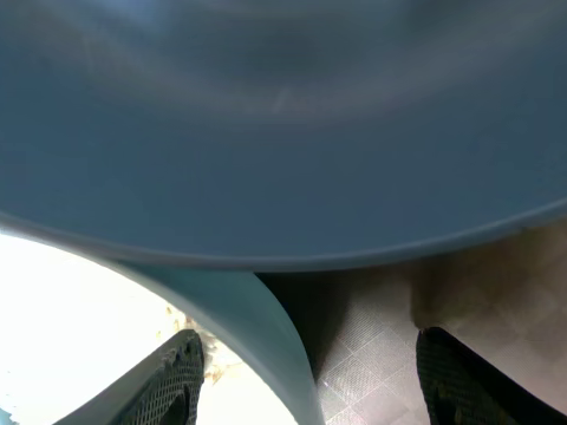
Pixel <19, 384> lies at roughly 11.9 cm from the camera.
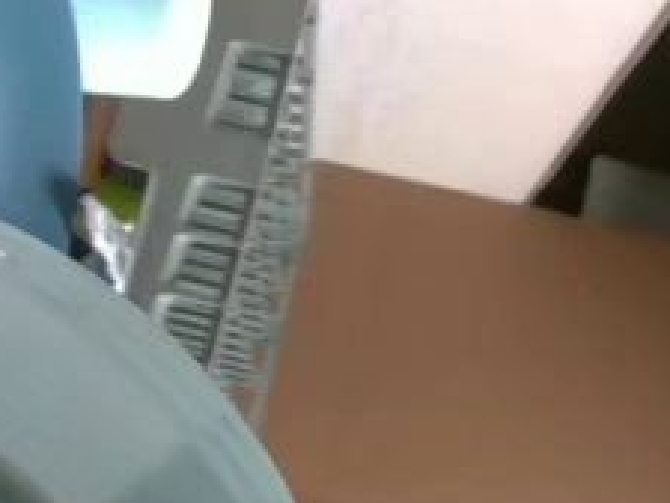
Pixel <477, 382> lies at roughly 121.6 cm from the camera.
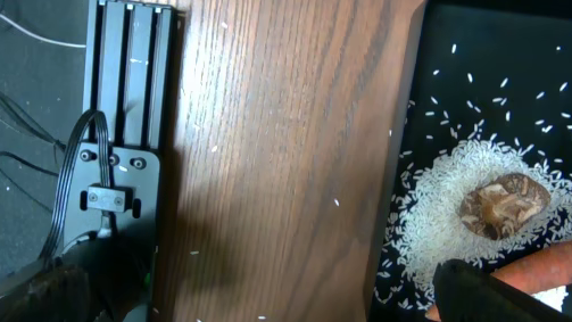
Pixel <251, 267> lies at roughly 31.1 cm from the camera.
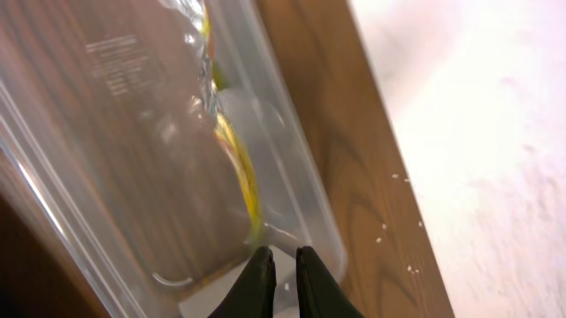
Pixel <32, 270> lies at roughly 19.2 cm from the camera.
